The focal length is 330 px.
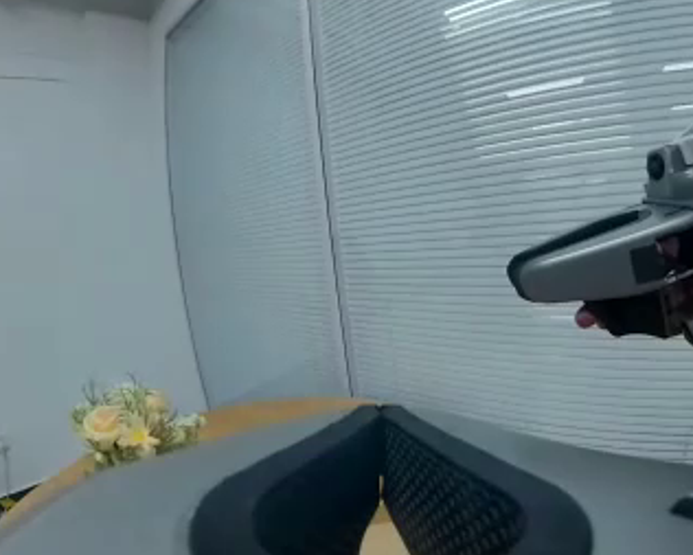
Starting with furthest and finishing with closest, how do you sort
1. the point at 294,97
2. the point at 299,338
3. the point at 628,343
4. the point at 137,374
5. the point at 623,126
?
the point at 137,374 > the point at 299,338 > the point at 294,97 > the point at 628,343 > the point at 623,126

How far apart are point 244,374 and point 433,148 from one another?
1.259 meters

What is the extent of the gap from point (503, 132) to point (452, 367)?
1.944ft

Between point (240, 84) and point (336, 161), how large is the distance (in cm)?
62.3

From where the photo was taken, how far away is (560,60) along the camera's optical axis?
524 mm

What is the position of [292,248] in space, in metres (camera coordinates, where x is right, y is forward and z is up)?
(-0.183, 1.113, 0.095)

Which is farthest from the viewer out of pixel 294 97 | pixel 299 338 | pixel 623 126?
pixel 299 338

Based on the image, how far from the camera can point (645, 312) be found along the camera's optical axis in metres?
0.168

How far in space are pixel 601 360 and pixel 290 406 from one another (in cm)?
78.9

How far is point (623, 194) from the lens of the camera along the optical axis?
20.17 inches

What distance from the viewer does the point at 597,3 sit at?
43.7 centimetres

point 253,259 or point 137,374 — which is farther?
point 137,374

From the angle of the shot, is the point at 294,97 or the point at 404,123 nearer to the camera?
the point at 404,123

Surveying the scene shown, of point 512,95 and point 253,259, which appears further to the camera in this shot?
point 253,259

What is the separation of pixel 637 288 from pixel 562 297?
0.128 feet

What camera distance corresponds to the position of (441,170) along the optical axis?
744mm

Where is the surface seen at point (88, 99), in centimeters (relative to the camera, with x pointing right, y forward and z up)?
(-149.3, 148.5, 96.5)

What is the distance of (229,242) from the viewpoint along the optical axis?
1.364m

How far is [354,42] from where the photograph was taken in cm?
82.1

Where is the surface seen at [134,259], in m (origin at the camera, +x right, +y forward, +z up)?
(-1.162, 1.674, 0.078)

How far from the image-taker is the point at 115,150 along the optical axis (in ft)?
5.216

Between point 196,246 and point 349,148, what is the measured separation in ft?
3.376

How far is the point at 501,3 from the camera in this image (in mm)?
560
